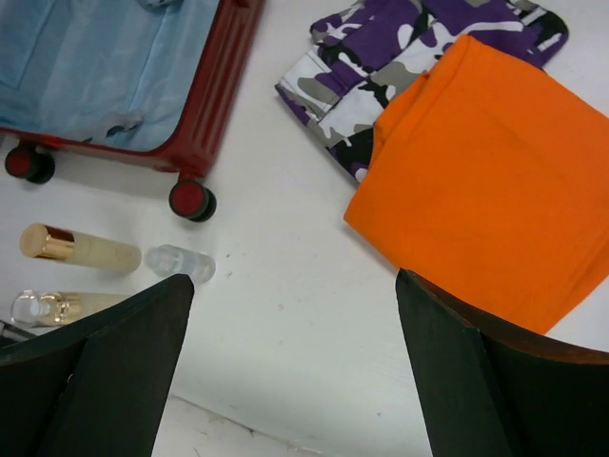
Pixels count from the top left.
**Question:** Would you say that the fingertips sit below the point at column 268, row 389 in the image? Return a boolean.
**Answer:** False.

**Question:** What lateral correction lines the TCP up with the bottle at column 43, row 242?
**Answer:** About 29.3 cm left, I think.

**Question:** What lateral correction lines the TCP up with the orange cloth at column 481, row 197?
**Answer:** About 20.4 cm right, I think.

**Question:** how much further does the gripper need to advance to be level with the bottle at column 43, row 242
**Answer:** 18.3 cm forward.

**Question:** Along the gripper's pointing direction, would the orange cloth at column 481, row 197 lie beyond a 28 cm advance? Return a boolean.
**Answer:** False

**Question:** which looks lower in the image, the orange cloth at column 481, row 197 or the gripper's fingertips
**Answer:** The gripper's fingertips are lower in the image.

